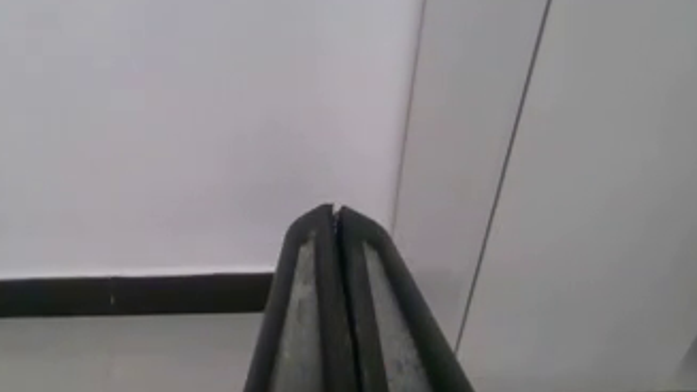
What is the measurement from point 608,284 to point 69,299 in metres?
0.72

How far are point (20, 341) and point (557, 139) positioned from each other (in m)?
0.78

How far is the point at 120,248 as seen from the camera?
94.9 cm

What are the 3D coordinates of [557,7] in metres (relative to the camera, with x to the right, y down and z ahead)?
(0.143, -0.130, 0.513)

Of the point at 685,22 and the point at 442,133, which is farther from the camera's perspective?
the point at 442,133

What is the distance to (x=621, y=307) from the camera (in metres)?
0.73

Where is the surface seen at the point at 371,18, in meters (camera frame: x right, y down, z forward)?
(0.022, -0.203, 0.821)

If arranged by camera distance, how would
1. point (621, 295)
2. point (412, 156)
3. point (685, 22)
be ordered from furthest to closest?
point (412, 156) → point (621, 295) → point (685, 22)

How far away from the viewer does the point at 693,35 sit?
1.803 feet

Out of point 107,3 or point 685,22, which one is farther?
point 107,3

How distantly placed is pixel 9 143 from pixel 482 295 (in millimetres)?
596

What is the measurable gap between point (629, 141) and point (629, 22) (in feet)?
0.35

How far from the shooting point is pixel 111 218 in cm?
92.0

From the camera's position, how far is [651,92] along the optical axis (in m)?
0.57

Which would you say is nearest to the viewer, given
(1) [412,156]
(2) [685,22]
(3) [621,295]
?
(2) [685,22]

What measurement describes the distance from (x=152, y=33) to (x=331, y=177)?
0.30m

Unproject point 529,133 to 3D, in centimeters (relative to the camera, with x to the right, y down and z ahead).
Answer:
(14.1, -4.9, 57.4)

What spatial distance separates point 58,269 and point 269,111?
15.39 inches

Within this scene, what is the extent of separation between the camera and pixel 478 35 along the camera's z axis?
0.64 metres

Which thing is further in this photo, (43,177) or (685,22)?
(43,177)

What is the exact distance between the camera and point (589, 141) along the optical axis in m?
0.59

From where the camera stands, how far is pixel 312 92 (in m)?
0.86

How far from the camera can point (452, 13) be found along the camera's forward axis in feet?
2.29
